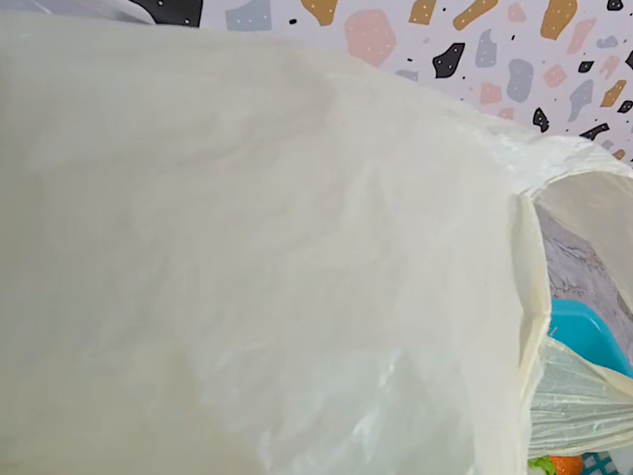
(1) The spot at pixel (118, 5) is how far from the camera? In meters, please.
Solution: 0.541 metres
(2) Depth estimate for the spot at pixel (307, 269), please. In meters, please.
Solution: 0.082 metres
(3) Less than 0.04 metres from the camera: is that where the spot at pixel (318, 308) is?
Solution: Nope
